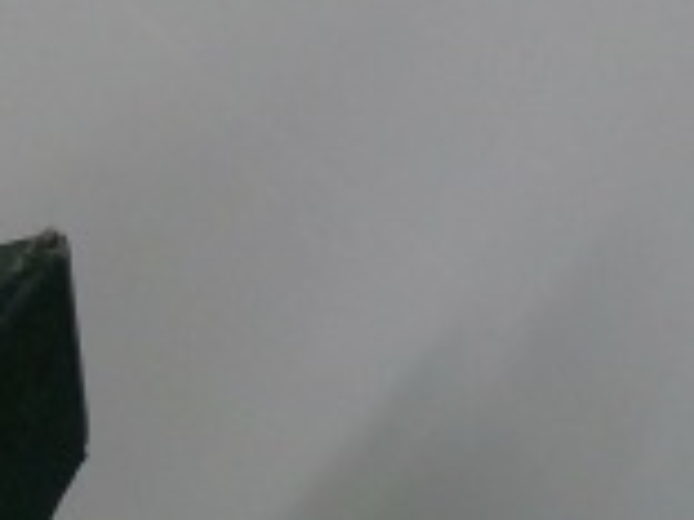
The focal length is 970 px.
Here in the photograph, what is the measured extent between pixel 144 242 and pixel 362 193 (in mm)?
40

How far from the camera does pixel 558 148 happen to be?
0.174 metres

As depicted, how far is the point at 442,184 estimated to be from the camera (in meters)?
0.174

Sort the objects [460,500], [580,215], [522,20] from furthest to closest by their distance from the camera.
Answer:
[522,20]
[580,215]
[460,500]

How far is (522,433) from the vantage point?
0.490 ft

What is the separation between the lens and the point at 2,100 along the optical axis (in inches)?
7.79

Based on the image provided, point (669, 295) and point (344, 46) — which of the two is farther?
point (344, 46)

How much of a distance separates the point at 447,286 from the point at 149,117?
7.0 centimetres

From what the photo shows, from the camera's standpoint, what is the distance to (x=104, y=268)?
17.5cm

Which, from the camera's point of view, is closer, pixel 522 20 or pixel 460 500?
pixel 460 500

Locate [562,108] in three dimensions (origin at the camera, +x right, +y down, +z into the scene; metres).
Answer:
(0.040, -0.028, 0.178)

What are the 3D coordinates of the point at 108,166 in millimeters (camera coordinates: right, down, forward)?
(-45, -18, 186)

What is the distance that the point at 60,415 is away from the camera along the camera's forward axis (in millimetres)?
91

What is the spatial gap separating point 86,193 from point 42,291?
0.325ft

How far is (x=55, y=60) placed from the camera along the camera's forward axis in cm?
20.1

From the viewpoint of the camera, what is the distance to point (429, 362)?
0.157m

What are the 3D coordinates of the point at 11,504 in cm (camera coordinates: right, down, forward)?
(-2.8, 2.0, 8.3)

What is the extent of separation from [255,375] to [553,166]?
0.211 feet

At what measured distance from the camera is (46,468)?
8.9 cm

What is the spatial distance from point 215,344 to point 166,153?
4.2 cm

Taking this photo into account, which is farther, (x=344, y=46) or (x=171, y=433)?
(x=344, y=46)

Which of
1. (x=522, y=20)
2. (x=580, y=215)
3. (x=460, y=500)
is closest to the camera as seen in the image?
(x=460, y=500)
